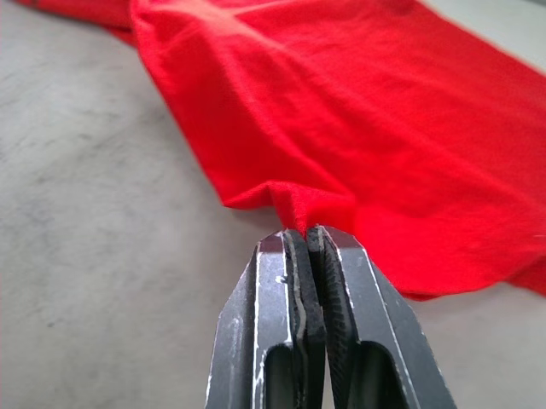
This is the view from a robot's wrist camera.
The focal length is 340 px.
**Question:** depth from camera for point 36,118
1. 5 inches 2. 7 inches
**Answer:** 2

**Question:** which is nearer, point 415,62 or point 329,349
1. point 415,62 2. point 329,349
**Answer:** 2

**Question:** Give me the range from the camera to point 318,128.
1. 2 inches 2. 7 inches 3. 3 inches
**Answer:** 2

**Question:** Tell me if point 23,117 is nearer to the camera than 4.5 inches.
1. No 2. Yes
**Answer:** 1

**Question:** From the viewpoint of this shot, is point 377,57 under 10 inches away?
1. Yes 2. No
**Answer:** 1

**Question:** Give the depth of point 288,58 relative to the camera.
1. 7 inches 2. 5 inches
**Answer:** 1

